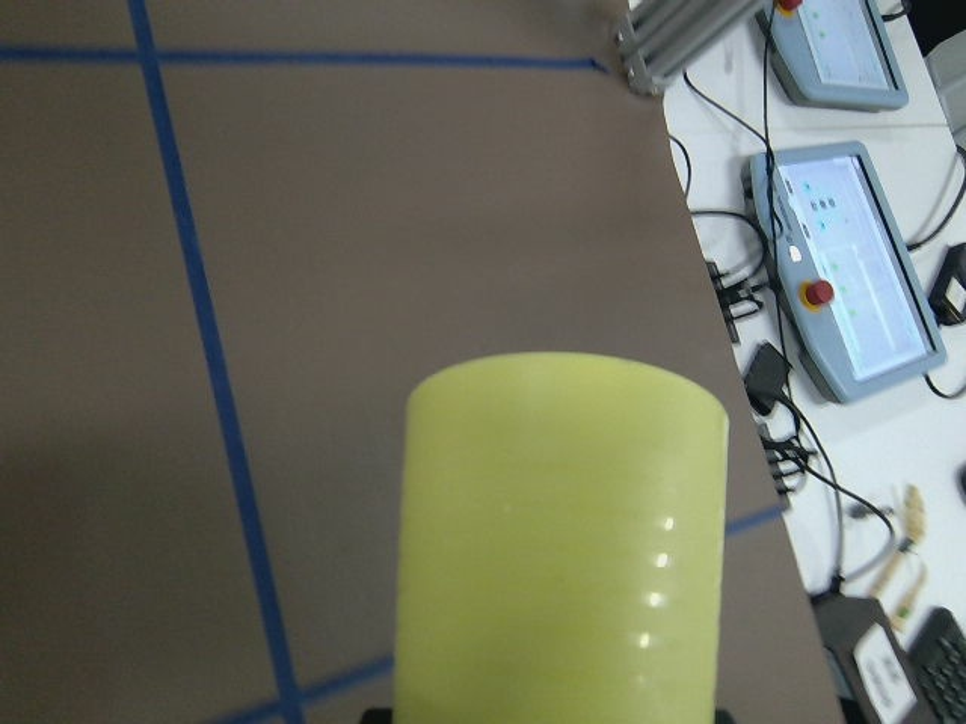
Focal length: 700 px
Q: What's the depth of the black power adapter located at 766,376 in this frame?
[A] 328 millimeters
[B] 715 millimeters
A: B
